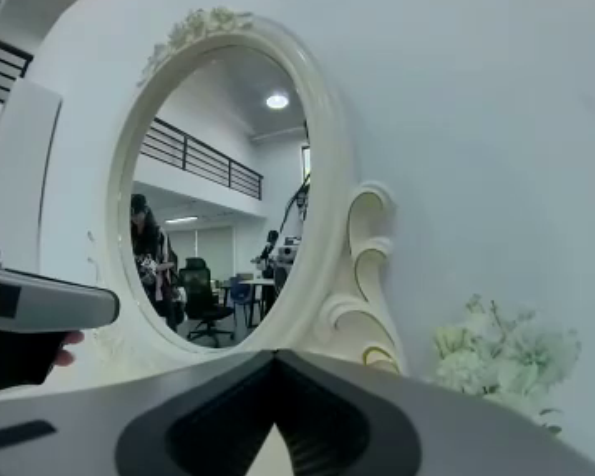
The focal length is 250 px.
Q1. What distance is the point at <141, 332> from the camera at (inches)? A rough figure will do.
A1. 16 inches

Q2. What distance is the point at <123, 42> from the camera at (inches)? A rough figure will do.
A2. 22 inches

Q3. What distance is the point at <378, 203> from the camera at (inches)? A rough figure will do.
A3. 11 inches

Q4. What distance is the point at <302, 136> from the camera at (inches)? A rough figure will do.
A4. 13 inches

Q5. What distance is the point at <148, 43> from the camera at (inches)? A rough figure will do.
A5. 19 inches

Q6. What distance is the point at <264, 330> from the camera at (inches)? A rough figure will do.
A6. 12 inches

